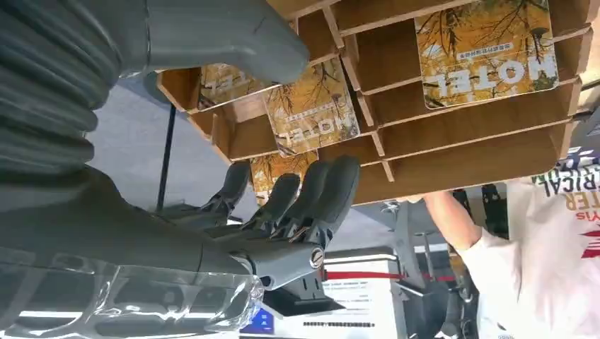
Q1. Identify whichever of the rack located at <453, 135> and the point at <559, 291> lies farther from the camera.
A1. The point at <559, 291>

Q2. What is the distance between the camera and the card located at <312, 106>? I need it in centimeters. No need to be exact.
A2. 18 cm

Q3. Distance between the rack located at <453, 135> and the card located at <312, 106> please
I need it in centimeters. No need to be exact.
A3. 8 cm

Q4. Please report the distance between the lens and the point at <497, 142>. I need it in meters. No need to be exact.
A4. 0.20 m

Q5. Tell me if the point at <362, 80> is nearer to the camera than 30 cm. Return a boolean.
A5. True

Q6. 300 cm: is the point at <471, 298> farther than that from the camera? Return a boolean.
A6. False

